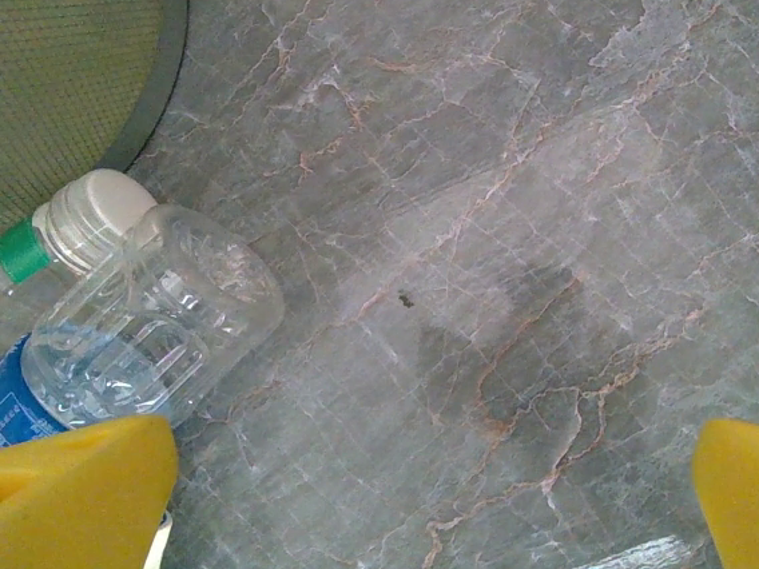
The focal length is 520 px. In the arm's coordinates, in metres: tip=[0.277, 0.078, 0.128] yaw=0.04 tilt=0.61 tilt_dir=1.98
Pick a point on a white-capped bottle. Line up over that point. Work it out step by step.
White-capped bottle: pixel (83, 214)
Spot straight below the gripper: (506, 365)
Error right in the image ≈ -0.153 m
Error up in the image ≈ 0.058 m
Image right, in the arm's axes = (cos(yaw), sin(yaw)) = (cos(0.04), sin(0.04)) = (0.999, 0.040)
Image up, in the arm's axes = (-sin(yaw), cos(yaw)) = (-0.040, 0.999)
Move = error right × image right + error up × image up = -0.153 × (0.999, 0.040) + 0.058 × (-0.040, 0.999) = (-0.155, 0.052) m
Target = tip + move = (0.277, 0.078) + (-0.155, 0.052) = (0.122, 0.130) m
Distance to move = √((-0.155)² + 0.052²) = 0.163 m
Lined up before the move (within 0.02 m)? 0.163 ≥ 0.02, so no
